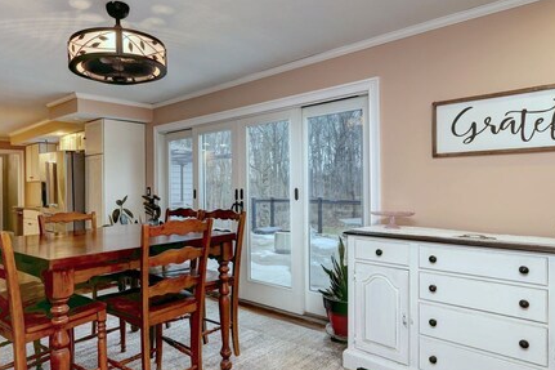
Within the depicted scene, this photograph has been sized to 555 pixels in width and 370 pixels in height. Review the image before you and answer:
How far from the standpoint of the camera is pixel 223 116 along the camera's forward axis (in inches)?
168

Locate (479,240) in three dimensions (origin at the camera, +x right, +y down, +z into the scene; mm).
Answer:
(1095, 305, 2211)

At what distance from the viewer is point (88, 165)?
16.5 ft

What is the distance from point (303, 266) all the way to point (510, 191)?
182 cm

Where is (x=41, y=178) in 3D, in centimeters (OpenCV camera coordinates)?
(-393, -11, 600)

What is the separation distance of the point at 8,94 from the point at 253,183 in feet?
10.3

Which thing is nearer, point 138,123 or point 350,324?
point 350,324

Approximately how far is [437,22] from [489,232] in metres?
1.49

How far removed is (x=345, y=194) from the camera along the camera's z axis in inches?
137

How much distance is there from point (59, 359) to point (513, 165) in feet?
9.17

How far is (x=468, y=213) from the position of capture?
2718mm

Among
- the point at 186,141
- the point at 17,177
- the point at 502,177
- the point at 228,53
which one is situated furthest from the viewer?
the point at 17,177

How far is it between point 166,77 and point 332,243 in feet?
7.93

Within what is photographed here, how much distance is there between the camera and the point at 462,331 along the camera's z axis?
2255mm

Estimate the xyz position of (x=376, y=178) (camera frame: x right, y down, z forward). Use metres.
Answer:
(0.77, -0.05, 3.13)

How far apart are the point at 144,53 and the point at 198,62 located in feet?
5.21

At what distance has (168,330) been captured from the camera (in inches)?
128

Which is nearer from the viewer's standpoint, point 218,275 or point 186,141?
point 218,275

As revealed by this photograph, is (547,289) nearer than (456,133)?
Yes

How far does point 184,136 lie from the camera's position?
487 centimetres

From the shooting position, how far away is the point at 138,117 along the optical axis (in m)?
5.05

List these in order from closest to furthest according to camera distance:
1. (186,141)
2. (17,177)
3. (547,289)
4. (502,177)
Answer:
1. (547,289)
2. (502,177)
3. (186,141)
4. (17,177)

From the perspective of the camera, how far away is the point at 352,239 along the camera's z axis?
8.90ft
